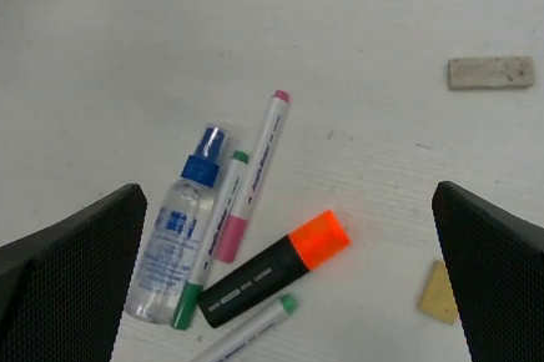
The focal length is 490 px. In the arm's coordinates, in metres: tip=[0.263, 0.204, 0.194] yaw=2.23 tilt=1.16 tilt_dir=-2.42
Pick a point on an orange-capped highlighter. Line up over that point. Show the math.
Orange-capped highlighter: pixel (306, 247)
Going straight down, the gripper lands at: (331, 227)
Offset right in the image ≈ -0.016 m
Offset up in the image ≈ -0.013 m
Image right, in the arm's axes = (cos(yaw), sin(yaw)) = (cos(2.23), sin(2.23)) = (-0.612, 0.790)
Image up, in the arm's axes = (-sin(yaw), cos(yaw)) = (-0.790, -0.612)
Move = offset right · image right + offset up · image up = -0.016 · (-0.612, 0.790) + (-0.013) · (-0.790, -0.612) = (0.020, -0.005) m
Target = tip + move = (0.263, 0.204) + (0.020, -0.005) = (0.283, 0.199) m
Distance to move = √(0.020² + (-0.005)²) = 0.021 m
Lined up before moving (within 0.02 m)? 0.021 ≥ 0.02, so no
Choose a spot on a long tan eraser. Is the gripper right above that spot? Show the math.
Long tan eraser: pixel (471, 73)
Going straight down, the gripper lands at: (331, 227)
Offset right in the image ≈ 0.096 m
Offset up in the image ≈ 0.101 m
Image right, in the arm's axes = (cos(yaw), sin(yaw)) = (cos(2.23), sin(2.23)) = (-0.612, 0.790)
Image up, in the arm's axes = (-sin(yaw), cos(yaw)) = (-0.790, -0.612)
Move = offset right · image right + offset up · image up = 0.096 · (-0.612, 0.790) + 0.101 · (-0.790, -0.612) = (-0.139, 0.014) m
Target = tip + move = (0.263, 0.204) + (-0.139, 0.014) = (0.124, 0.218) m
Distance to move = √((-0.139)² + 0.014²) = 0.140 m
Lined up (within 0.02 m)? 0.140 ≥ 0.02, so no
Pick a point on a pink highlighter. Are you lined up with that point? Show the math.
Pink highlighter: pixel (240, 216)
Going straight down, the gripper lands at: (331, 227)
Offset right in the image ≈ -0.061 m
Offset up in the image ≈ 0.008 m
Image right, in the arm's axes = (cos(yaw), sin(yaw)) = (cos(2.23), sin(2.23)) = (-0.612, 0.790)
Image up, in the arm's axes = (-sin(yaw), cos(yaw)) = (-0.790, -0.612)
Move = offset right · image right + offset up · image up = -0.061 · (-0.612, 0.790) + 0.008 · (-0.790, -0.612) = (0.031, -0.053) m
Target = tip + move = (0.263, 0.204) + (0.031, -0.053) = (0.294, 0.151) m
Distance to move = √(0.031² + (-0.053)²) = 0.061 m
Lined up (within 0.02 m)? 0.061 ≥ 0.02, so no
